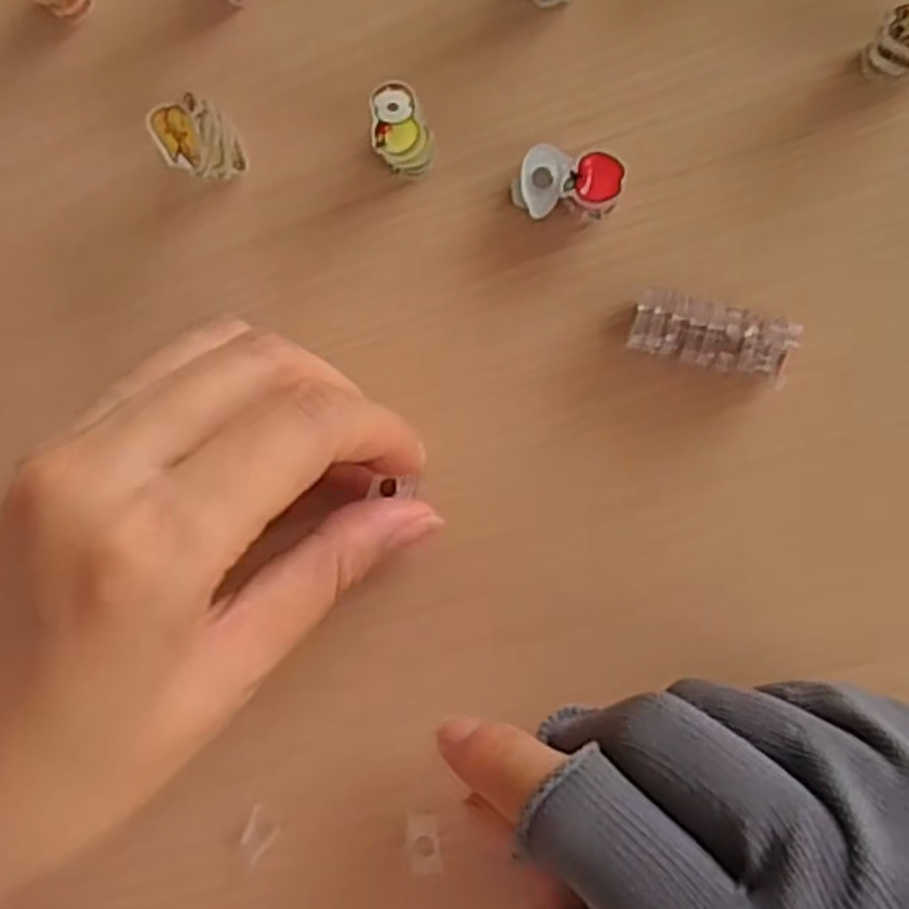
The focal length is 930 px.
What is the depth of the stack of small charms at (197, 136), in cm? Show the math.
Endpoints: (185, 93), (228, 180)
Real size ≈ 2.3 cm
Size in pixels = √((228 − 185)² + (180 − 93)²) = 97 px
Depth = focal length × real size ÷ size in pixels = 930 × 2.3 ÷ 97 = 22.1 cm
